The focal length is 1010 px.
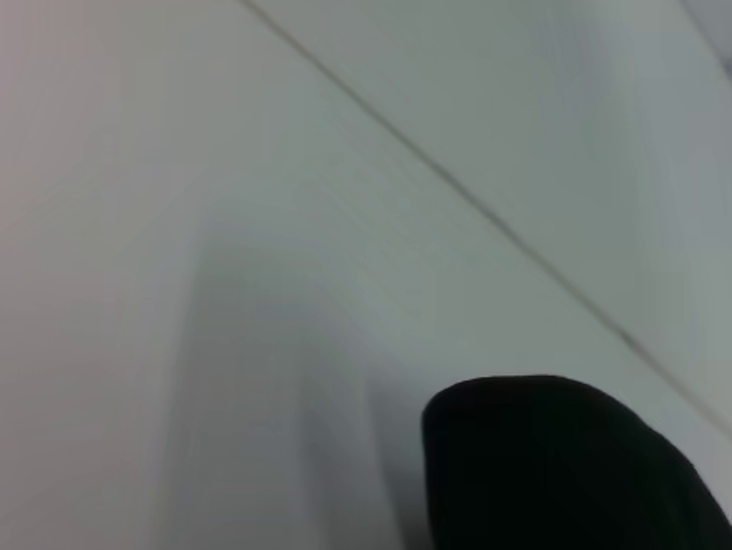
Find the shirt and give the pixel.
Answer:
(588,510)

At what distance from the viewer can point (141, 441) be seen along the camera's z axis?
0.18 m

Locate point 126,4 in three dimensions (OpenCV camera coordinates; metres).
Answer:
(-0.054, -0.062, 0.233)

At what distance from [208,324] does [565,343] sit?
18.4cm

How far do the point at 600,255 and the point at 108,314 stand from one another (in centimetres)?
29.0

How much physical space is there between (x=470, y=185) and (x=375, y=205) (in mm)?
72

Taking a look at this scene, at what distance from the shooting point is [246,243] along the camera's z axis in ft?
0.76

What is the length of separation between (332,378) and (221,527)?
5.6cm

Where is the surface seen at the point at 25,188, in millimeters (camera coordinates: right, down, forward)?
(-61, -16, 185)

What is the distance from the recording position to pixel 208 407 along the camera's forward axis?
0.652ft

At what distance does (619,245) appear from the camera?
0.47 meters

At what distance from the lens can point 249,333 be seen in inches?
8.62

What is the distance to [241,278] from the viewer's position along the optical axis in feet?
0.73

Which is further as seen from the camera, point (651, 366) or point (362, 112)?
point (651, 366)

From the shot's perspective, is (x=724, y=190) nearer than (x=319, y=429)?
No

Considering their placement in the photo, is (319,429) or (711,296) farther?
(711,296)

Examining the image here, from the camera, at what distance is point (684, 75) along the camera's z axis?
78.9 cm

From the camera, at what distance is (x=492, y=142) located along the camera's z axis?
0.39 metres
